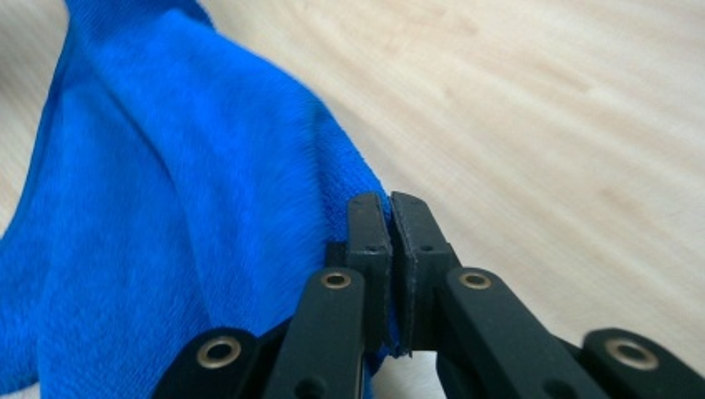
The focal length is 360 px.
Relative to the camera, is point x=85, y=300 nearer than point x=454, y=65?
yes
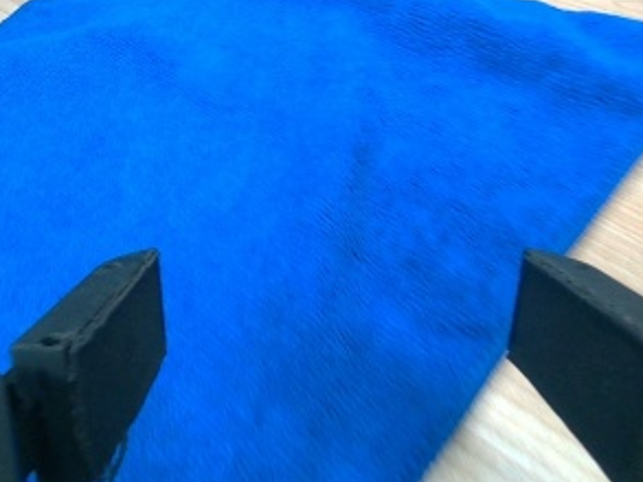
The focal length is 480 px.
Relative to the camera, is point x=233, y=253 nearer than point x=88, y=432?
no
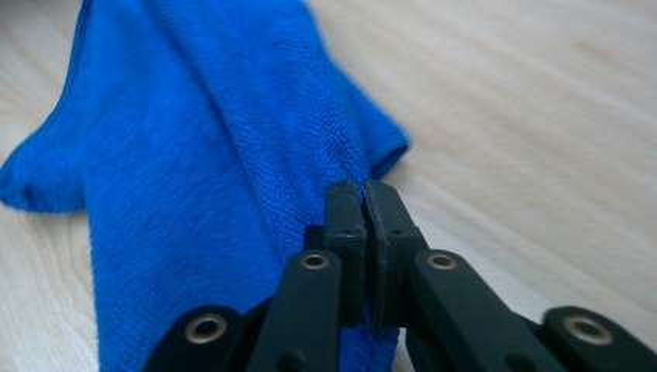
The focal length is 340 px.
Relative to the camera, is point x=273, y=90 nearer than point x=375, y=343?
no
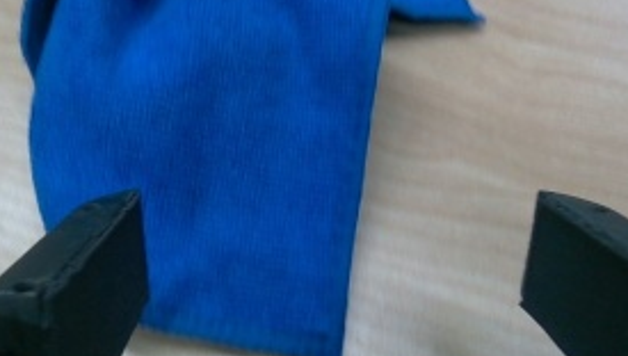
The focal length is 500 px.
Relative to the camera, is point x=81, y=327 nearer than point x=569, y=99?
yes
